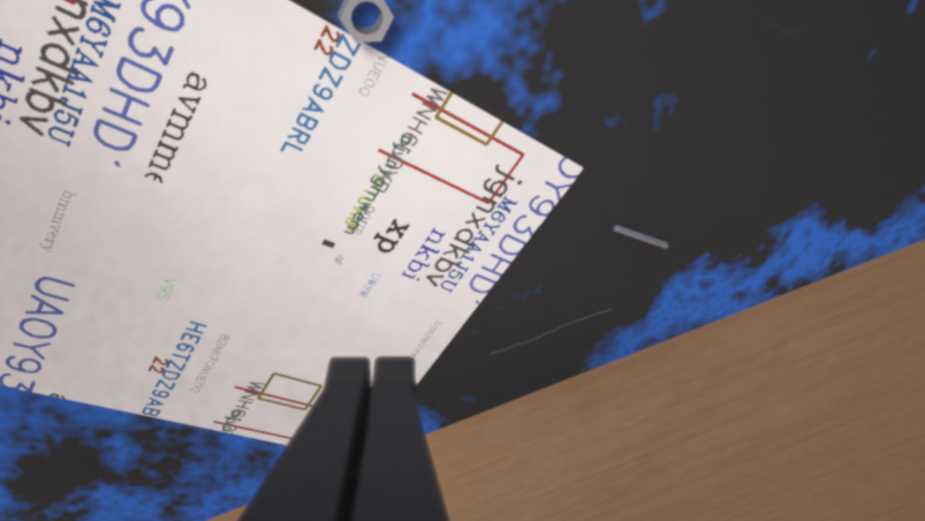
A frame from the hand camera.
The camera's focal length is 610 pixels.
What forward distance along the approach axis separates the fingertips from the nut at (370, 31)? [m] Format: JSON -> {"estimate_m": 0.140}
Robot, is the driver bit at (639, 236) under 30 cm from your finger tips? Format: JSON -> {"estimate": true}
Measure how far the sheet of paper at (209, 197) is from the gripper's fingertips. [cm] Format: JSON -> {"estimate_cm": 16.0}
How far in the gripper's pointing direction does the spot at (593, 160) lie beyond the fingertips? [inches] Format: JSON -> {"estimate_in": 6.8}
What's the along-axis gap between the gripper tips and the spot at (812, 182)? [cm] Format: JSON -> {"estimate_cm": 19.9}
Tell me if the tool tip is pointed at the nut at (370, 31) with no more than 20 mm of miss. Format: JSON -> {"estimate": false}
